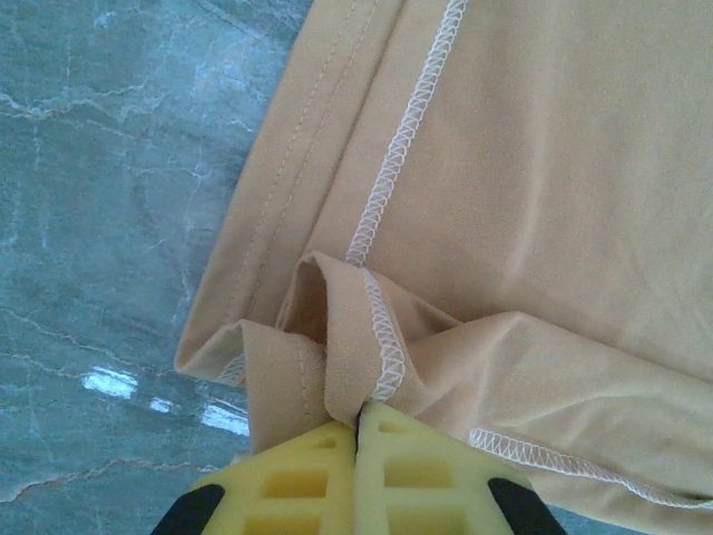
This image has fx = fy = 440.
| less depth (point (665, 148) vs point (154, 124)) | point (154, 124) |
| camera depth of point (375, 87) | 13.3 cm |
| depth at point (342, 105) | 13.3 cm |
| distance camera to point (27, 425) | 13.6 cm |
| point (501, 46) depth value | 13.7 cm |
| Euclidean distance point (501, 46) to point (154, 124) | 10.9 cm |
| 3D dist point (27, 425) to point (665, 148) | 23.7 cm |
